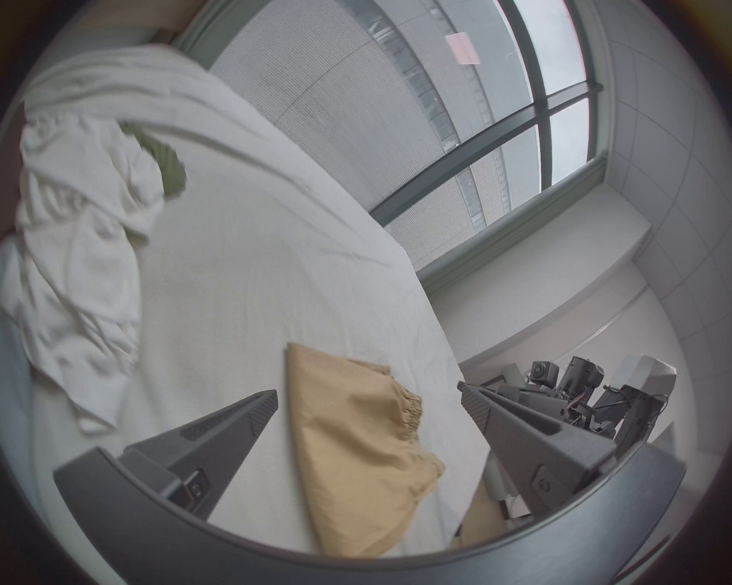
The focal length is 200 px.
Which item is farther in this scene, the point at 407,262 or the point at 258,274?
the point at 407,262

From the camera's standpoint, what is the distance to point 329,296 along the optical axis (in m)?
0.372

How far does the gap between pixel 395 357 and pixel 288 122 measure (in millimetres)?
1190

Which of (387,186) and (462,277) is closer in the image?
(387,186)

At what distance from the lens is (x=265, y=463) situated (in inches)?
5.47

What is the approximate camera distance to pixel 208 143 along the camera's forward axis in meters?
0.267

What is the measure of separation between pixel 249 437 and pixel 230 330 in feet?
0.528

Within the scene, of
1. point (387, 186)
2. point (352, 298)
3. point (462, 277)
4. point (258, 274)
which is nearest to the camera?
point (258, 274)

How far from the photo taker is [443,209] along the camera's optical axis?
1375 millimetres

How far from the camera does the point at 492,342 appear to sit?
1616 millimetres

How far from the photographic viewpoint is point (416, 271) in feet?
6.074

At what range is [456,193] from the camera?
127.9 cm

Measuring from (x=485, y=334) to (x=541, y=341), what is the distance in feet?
2.874

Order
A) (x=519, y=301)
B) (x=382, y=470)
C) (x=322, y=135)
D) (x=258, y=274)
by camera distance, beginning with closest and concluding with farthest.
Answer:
(x=382, y=470), (x=258, y=274), (x=322, y=135), (x=519, y=301)

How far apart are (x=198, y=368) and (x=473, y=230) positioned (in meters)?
1.942

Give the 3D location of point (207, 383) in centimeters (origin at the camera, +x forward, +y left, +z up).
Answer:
(14.2, 14.6, -8.3)

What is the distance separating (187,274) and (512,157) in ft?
6.188

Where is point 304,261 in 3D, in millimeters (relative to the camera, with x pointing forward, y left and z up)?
(363, 116, 60)

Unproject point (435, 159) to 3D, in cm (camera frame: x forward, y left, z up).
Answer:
(116.0, -48.8, 92.9)

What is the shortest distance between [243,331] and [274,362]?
51 millimetres

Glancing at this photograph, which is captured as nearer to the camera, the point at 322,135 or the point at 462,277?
the point at 322,135

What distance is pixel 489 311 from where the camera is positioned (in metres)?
1.688

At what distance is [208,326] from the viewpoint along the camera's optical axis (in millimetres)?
169
